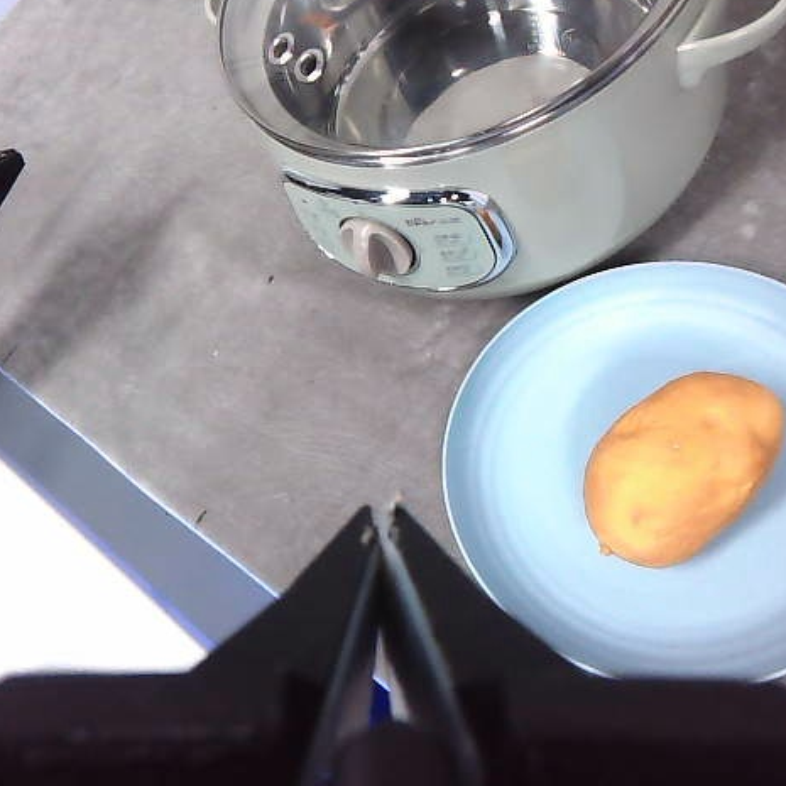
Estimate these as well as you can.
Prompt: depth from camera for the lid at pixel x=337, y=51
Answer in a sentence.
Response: The lid at pixel x=337, y=51 sits about 45.2 cm away.

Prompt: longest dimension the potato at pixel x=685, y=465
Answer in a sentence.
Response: I make the potato at pixel x=685, y=465 about 9.4 cm.

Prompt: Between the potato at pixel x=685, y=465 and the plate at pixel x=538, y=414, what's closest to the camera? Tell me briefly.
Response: Looks like the potato.

